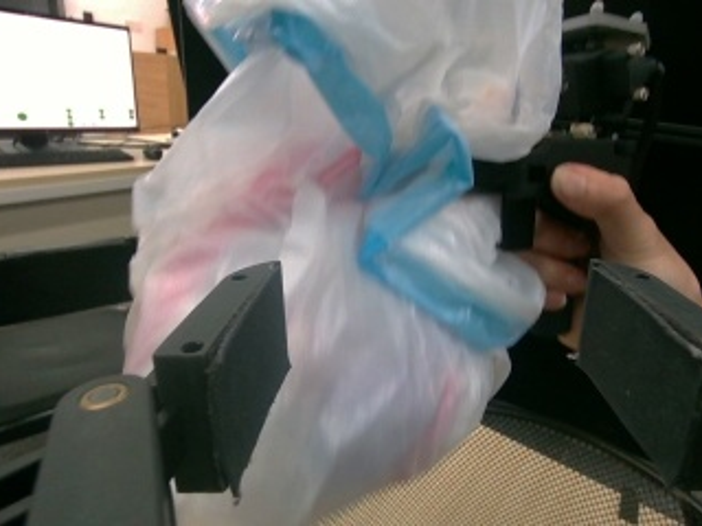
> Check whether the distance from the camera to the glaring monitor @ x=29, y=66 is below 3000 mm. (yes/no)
yes
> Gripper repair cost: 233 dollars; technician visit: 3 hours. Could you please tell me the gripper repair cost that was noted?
The noted gripper repair cost is 233 dollars.
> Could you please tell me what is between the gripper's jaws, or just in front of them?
A whitish plastic bag
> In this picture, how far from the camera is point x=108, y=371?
~1104 mm
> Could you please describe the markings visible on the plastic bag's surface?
The whitish bag has blurry pink or red markings on it.
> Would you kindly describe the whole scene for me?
A whitish plastic bag with blue strips fills the middle of the view, in front of a dark gripper's jaws. A person's hand is on the right near some black equipment, and a desk with a bright monitor and a keyboard is in the background on the left. A tan mesh surface can be seen at the bottom.
